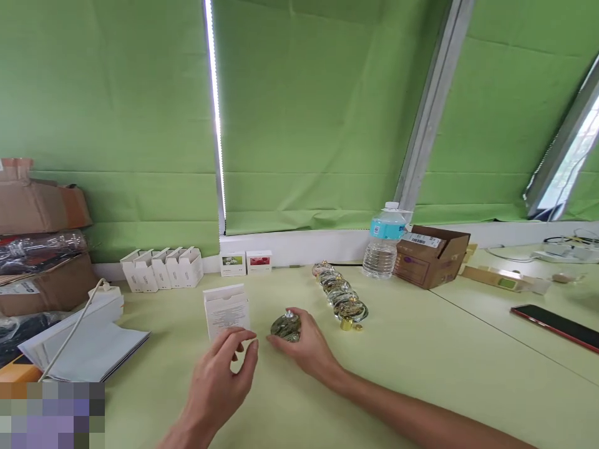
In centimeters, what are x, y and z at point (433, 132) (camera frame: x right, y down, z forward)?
(45.1, -41.9, 73.0)

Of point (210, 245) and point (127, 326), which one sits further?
point (210, 245)

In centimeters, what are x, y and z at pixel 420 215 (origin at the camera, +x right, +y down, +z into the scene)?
(53.5, -5.3, 96.6)

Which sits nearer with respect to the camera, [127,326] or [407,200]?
[127,326]

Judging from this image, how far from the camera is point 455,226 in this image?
100.0 cm

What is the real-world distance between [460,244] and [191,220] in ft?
2.57

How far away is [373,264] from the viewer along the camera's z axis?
2.168 feet

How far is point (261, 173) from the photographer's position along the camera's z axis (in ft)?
2.18

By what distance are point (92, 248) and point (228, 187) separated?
45.5 centimetres

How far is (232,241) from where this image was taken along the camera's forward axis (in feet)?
1.96

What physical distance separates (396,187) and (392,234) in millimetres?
361

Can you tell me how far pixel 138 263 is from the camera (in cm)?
46.3

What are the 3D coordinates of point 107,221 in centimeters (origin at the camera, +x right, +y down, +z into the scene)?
(-58.0, -0.9, 51.4)

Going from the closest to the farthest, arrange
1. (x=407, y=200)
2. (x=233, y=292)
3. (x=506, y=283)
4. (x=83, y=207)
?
(x=233, y=292), (x=83, y=207), (x=506, y=283), (x=407, y=200)

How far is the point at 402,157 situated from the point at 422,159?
0.07m

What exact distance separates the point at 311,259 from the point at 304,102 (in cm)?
68.5

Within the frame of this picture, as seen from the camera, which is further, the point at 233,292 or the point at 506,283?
the point at 506,283

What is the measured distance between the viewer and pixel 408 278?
2.149ft

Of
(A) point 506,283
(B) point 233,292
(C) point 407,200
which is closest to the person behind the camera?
(B) point 233,292

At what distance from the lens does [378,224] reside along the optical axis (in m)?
0.59

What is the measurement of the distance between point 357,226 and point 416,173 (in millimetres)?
330

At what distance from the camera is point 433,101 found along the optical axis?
2.223 ft

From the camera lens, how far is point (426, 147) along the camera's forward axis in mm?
750
